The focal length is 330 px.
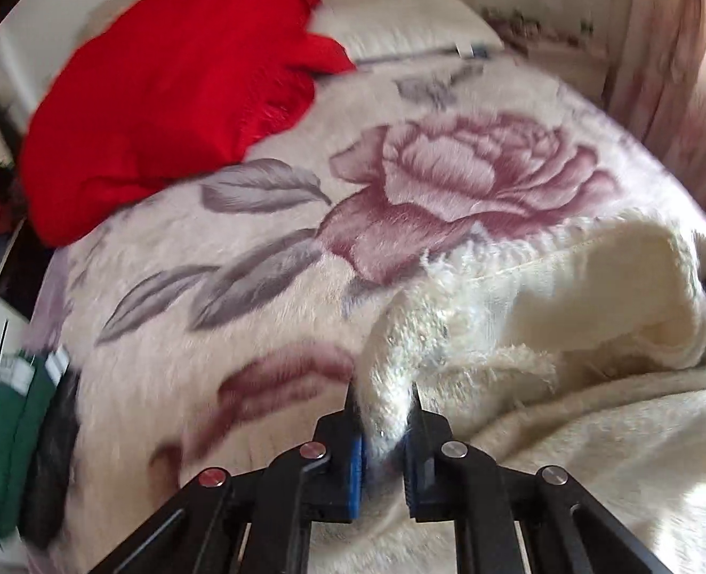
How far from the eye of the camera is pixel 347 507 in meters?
0.06

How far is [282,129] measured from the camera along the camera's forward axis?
59.3 centimetres

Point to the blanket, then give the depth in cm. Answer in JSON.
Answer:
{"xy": [270, 364], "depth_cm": 33.2}

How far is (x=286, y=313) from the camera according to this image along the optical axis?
36.6 centimetres

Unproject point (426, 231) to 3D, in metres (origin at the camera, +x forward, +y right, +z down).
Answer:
(0.403, 0.093, -0.070)

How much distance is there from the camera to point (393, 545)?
0.19 metres

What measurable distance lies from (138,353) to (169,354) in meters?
0.06

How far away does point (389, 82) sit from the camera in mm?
643

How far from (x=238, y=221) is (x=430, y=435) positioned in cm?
45.9

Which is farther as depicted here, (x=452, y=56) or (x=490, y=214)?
(x=452, y=56)

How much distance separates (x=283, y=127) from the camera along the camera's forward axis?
0.59 m

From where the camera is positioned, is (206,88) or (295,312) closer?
(295,312)

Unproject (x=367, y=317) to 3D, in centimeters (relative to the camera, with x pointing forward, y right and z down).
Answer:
(35.0, 1.5, 3.2)

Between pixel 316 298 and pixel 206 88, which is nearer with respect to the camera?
pixel 316 298

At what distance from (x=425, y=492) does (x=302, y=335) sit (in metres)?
0.30

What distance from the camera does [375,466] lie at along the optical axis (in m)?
0.08

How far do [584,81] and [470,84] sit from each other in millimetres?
843

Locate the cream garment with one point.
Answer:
[563,364]

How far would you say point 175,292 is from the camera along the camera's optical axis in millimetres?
411
